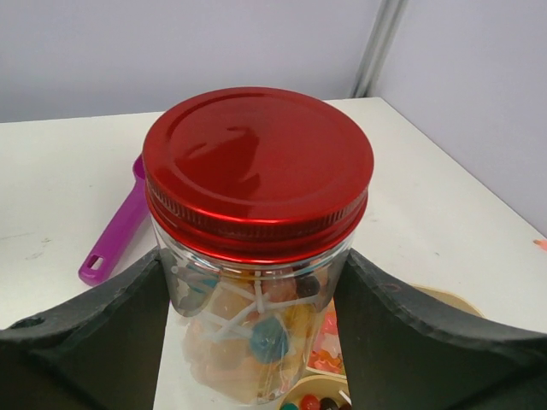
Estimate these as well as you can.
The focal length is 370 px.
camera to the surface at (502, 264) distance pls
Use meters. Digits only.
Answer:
0.445
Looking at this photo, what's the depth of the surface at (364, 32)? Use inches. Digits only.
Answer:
26.8
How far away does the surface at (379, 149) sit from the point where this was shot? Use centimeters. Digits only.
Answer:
58.3
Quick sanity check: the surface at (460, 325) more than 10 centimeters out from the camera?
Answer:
no
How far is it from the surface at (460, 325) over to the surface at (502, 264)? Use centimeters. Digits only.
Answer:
44.4
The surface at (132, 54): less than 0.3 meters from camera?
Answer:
no
